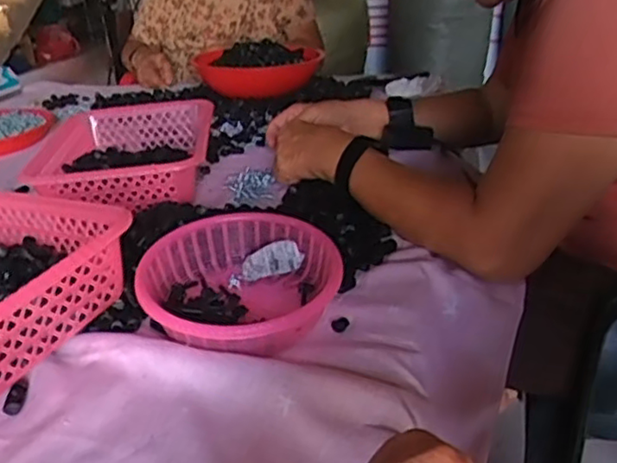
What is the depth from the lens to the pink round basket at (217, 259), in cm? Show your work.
Edges: (134, 282), (341, 282)
Physical span across the view ≈ 17.9 cm
Span in pixels = 341 − 134 = 207 px
Focal length ≈ 660 px
Distance from the camera = focal length × physical span ÷ span in pixels = 660 × 17.9 ÷ 207 = 57.1 cm
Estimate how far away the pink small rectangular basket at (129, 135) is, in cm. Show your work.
Edges: (20, 173), (206, 155)
Physical span across the view ≈ 25.3 cm
Span in pixels = √((206 − 20)² + (173 − 155)²) = 187 px
Distance from the camera = focal length × physical span ÷ span in pixels = 660 × 25.3 ÷ 187 = 89.3 cm
